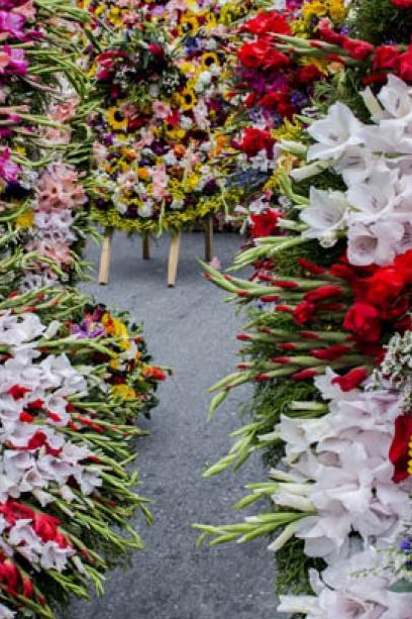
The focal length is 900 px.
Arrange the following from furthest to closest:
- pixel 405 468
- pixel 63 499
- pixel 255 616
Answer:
pixel 255 616 → pixel 63 499 → pixel 405 468

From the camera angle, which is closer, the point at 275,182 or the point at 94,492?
the point at 94,492

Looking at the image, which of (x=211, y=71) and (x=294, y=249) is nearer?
(x=294, y=249)

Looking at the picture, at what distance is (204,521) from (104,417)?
833 mm

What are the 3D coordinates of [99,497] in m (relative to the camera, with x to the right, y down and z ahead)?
(-0.24, 0.43, 2.04)

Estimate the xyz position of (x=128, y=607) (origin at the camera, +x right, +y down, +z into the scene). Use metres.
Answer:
(-0.22, 0.83, 2.49)

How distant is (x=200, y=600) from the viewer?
2.52 meters

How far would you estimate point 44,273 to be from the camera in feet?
8.13

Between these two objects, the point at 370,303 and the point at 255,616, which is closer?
the point at 370,303

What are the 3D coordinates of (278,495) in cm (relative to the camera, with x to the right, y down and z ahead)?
(10, 26, 124)

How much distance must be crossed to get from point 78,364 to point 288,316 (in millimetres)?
1009

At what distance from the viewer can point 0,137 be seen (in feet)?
6.97

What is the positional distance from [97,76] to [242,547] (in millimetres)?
3196

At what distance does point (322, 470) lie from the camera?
47.6 inches

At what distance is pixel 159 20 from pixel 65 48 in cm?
295

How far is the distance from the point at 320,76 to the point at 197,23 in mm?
3009

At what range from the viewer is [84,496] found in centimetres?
196

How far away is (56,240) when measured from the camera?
2.62m

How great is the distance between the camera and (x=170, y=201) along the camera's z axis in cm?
532

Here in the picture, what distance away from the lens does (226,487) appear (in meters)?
3.18

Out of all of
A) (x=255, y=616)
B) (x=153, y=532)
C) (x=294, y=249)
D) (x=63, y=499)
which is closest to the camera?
(x=294, y=249)

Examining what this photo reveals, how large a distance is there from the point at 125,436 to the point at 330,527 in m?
1.19

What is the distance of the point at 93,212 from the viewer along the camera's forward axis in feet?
17.2
